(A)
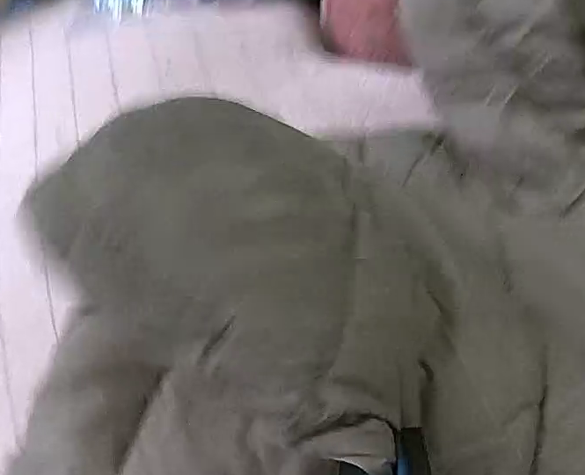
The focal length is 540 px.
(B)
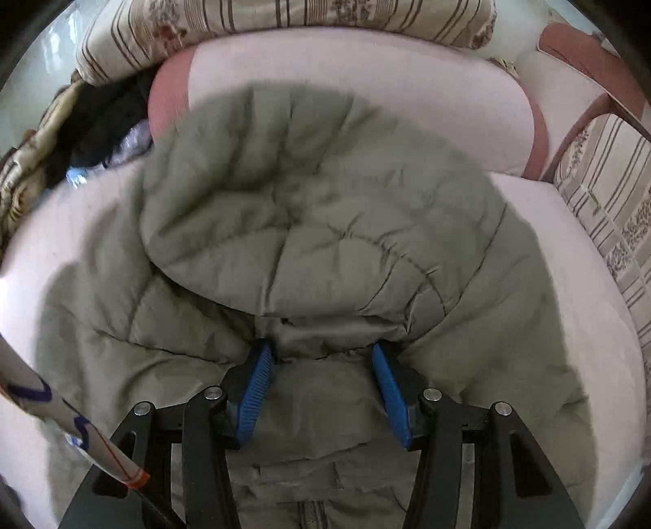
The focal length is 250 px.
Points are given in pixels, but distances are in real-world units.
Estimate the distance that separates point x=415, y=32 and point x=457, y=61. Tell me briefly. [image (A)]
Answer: Between point x=415, y=32 and point x=457, y=61, the distance is 3 cm.
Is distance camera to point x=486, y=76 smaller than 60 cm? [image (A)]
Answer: Yes
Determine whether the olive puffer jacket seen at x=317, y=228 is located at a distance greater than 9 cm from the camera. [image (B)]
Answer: Yes
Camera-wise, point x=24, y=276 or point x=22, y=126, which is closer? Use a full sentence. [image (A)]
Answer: When point x=24, y=276 and point x=22, y=126 are compared by distance to the camera, the closer is point x=24, y=276.
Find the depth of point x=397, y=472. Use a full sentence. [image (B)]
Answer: Relative to the camera, point x=397, y=472 sits at a depth of 8 cm.
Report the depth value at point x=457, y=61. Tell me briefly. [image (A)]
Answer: Point x=457, y=61 sits 28 cm from the camera.
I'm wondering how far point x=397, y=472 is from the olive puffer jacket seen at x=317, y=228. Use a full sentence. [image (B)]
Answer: Measured in 3D, the distance from the olive puffer jacket seen at x=317, y=228 to point x=397, y=472 is 12 cm.
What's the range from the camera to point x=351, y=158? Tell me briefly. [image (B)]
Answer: Point x=351, y=158 lies at roughly 14 cm from the camera.
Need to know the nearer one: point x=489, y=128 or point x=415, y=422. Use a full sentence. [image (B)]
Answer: Between point x=489, y=128 and point x=415, y=422, the one that comes first in depth is point x=415, y=422.
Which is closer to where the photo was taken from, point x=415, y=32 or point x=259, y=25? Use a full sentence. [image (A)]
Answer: Between point x=415, y=32 and point x=259, y=25, the lens is nearest to point x=415, y=32.
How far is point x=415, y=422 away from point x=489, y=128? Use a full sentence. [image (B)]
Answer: Measured point to point, point x=415, y=422 and point x=489, y=128 are 48 cm apart.
